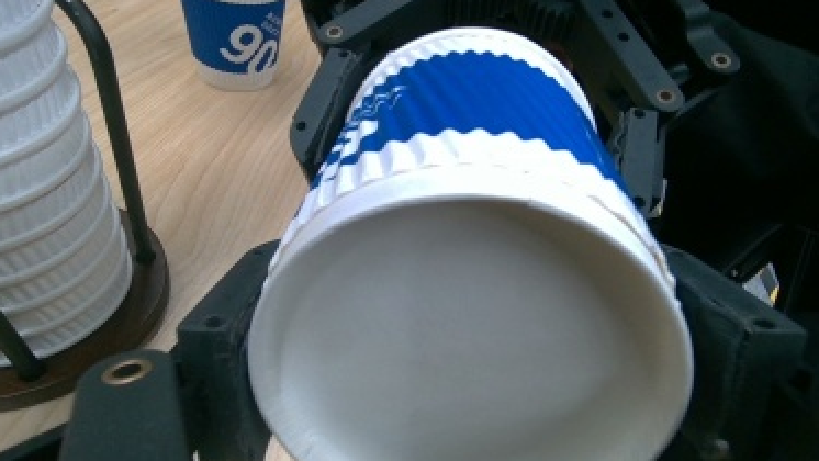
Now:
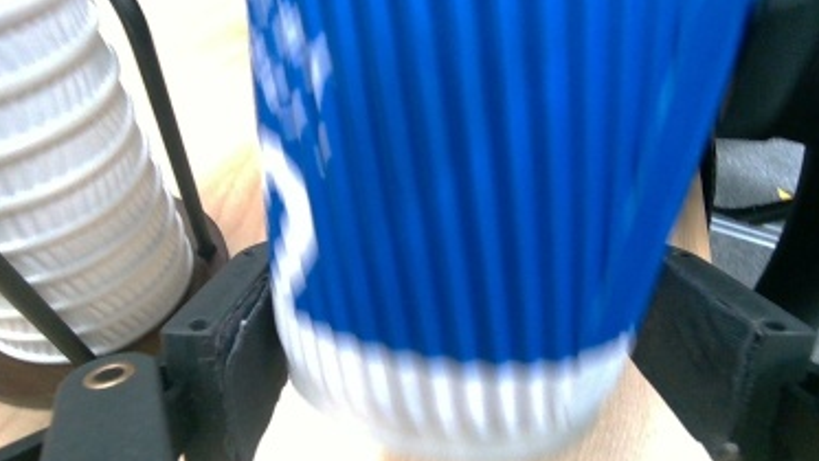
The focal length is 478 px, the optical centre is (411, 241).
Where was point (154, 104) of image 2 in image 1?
[110, 124]
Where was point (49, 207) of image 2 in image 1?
[11, 215]
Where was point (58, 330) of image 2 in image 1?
[4, 333]
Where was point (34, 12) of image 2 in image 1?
[18, 42]
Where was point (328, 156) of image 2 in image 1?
moved
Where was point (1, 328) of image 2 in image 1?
out of view
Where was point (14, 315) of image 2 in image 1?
out of view
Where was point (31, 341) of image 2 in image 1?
out of view
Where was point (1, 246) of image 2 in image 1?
out of view
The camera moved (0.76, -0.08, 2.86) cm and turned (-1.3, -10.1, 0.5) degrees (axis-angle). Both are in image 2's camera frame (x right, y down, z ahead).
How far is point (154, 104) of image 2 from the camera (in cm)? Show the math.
In image 1: (110, 124)
Lens distortion: small
With the camera's turn undone = (110, 124) rotated by (1.3, 10.1, -0.5) degrees = (215, 125)
Disparity in x = 215 - 154 = 61 px
Pixels from centre = 215 - 411 = -196 px
Depth = (focal length × move right - pixels from centre × move ahead) / disparity = (478 × 0.76 - (-196) × 2.86) / 61 = (363.28 - (-560.56)) / 61 = 923.84 / 61 = 15.1 cm
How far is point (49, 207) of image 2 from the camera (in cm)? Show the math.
In image 1: (11, 215)
Lens distortion: small
With the camera's turn undone = (11, 215) rotated by (1.3, 10.1, -0.5) degrees = (136, 210)
Disparity in x = 136 - 49 = 87 px
Pixels from centre = 136 - 411 = -275 px
Depth = (focal length × move right - pixels from centre × move ahead) / disparity = (478 × 0.76 - (-275) × 2.86) / 87 = (363.28 - (-786.5)) / 87 = 1149.78 / 87 = 13.2 cm
